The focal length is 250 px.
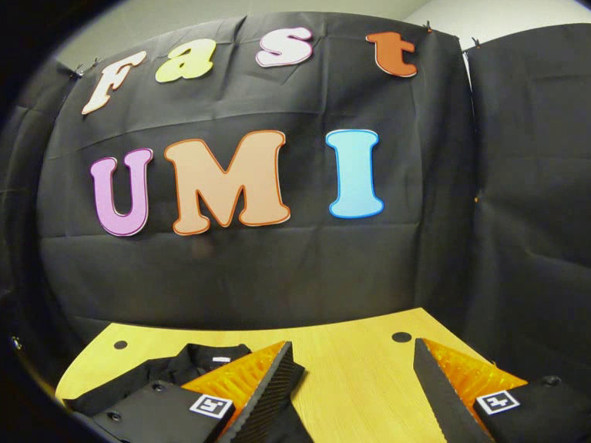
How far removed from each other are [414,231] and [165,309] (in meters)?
0.842

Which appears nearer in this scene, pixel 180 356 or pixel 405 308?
pixel 180 356

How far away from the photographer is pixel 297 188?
70.9cm

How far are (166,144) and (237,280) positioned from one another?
20.47 inches

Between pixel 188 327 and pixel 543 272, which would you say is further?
pixel 188 327

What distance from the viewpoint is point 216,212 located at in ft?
2.295

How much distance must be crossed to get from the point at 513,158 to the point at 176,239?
1.090 metres

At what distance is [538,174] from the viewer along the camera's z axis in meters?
0.482

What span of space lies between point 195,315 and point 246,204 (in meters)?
0.422

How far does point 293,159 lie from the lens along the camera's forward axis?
0.705 meters

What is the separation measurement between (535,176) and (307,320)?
34.54 inches

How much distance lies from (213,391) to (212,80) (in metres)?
0.877

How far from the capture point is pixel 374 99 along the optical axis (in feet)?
2.330

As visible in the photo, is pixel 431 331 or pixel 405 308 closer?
pixel 431 331

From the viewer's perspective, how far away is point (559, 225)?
0.412 meters

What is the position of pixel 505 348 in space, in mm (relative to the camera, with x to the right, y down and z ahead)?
(725, 500, 556)

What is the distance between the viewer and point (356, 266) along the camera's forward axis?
0.712 metres

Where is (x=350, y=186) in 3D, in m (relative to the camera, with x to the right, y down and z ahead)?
(0.156, -0.116, 0.713)

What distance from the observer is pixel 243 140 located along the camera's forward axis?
0.687 m

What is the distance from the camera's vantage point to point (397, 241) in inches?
27.76

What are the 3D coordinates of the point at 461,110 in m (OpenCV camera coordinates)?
(0.578, -0.500, 0.715)
